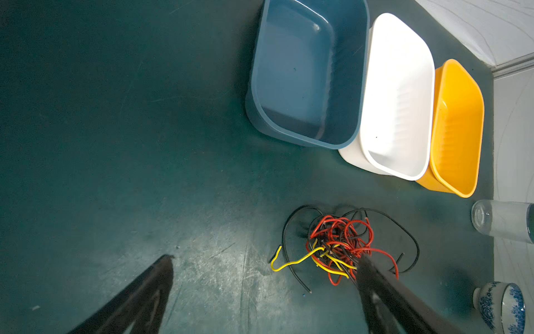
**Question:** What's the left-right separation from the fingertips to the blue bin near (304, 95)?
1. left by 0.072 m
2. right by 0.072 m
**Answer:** 2.

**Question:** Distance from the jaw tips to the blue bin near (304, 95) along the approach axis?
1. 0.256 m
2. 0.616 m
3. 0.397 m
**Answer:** 1.

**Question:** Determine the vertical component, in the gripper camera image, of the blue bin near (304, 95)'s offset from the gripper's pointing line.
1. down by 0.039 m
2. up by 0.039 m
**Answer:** 2.

